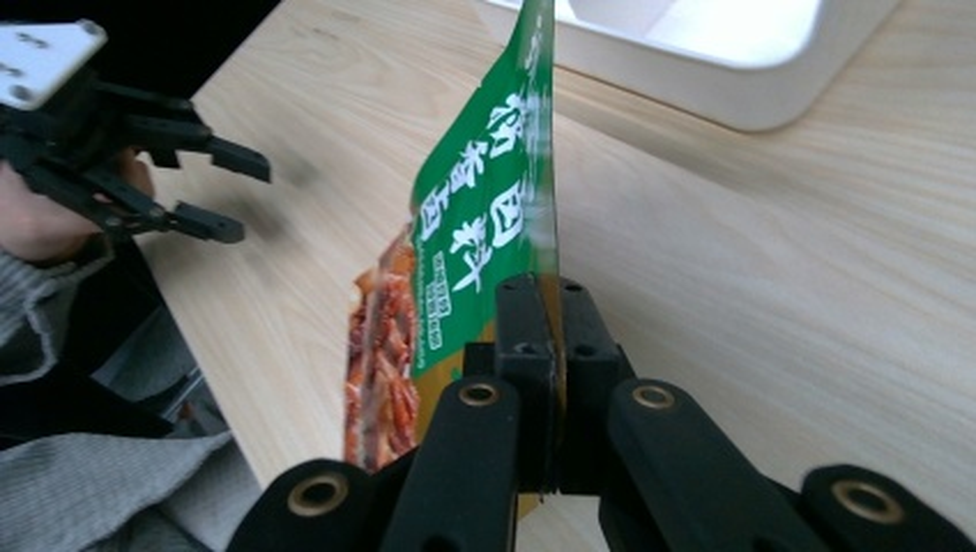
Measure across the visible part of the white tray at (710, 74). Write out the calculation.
Actual span ≈ 14.0 cm
Edges: (562, 65), (843, 65)
Apparent span = 843 - 562 = 281 px
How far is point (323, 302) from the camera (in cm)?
31.4
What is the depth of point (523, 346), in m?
0.082
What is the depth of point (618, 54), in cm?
24.4
